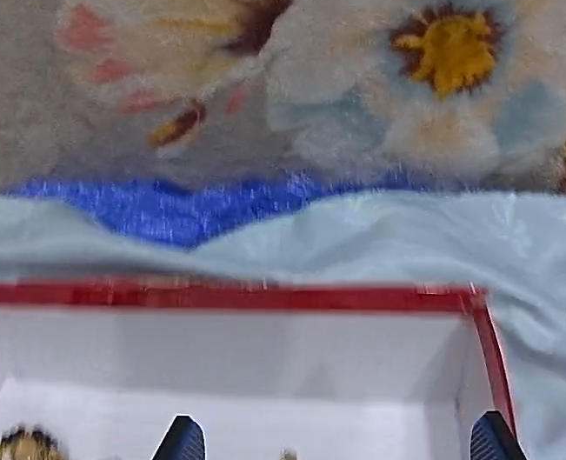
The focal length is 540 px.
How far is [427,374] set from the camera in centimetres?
27.7

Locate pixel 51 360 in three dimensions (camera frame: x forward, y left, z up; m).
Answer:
(0.321, 0.152, -0.080)

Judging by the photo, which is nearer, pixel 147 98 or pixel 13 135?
pixel 147 98

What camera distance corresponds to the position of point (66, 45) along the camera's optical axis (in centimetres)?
33.8

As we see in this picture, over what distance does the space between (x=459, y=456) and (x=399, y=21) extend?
25.4cm

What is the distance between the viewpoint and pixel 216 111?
1.224ft

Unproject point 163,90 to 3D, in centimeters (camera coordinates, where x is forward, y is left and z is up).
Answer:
(36.1, 8.3, 9.7)

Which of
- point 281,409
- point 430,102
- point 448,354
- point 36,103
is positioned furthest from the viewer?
point 36,103

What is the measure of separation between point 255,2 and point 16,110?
0.682 ft

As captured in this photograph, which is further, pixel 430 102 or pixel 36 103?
pixel 36 103

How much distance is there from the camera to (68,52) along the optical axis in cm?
34.3

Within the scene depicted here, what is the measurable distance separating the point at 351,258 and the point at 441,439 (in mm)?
114

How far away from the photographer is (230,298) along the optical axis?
0.271 m

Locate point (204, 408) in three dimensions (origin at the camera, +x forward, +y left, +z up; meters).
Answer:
(0.310, 0.048, -0.106)

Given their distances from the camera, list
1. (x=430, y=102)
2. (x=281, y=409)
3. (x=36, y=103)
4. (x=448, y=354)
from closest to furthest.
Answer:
1. (x=448, y=354)
2. (x=281, y=409)
3. (x=430, y=102)
4. (x=36, y=103)

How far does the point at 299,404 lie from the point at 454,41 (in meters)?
0.239

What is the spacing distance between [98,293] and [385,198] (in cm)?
19.0

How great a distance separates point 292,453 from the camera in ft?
0.909

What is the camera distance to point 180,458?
0.097 metres

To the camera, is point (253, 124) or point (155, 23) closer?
point (155, 23)

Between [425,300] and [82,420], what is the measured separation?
223 millimetres

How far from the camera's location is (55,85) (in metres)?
0.364

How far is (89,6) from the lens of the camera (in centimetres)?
31.5
